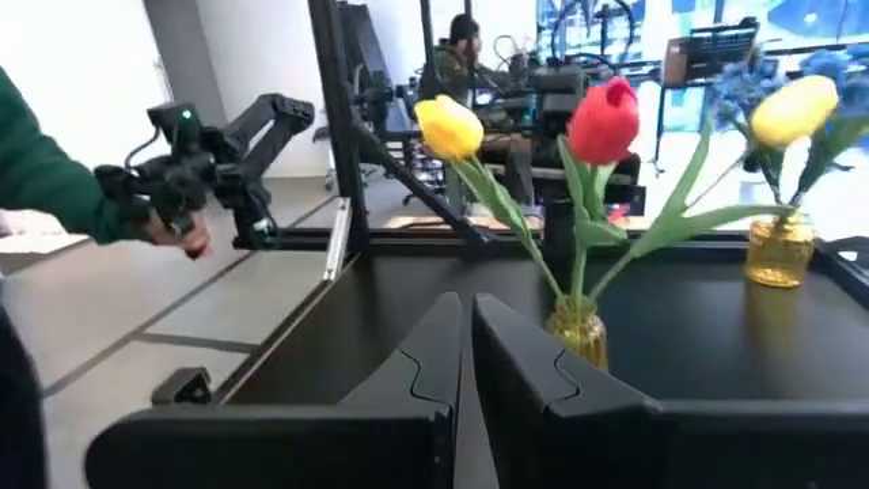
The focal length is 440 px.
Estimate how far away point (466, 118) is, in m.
0.28
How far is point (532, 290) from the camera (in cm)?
71.2
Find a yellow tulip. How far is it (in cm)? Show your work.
Location: (451, 127)
Opposite edges: (422, 136), (476, 118)
Span in the image = sqrt((476 - 422)^2 + (136 - 118)^2) = 57 px
Physical span: about 3.7 cm
Distance = focal length * physical span / span in the image = 440 * 3.7 / 57 = 28.6 cm
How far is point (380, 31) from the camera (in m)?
3.55
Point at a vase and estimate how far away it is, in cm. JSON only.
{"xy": [780, 237], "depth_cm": 59.1}
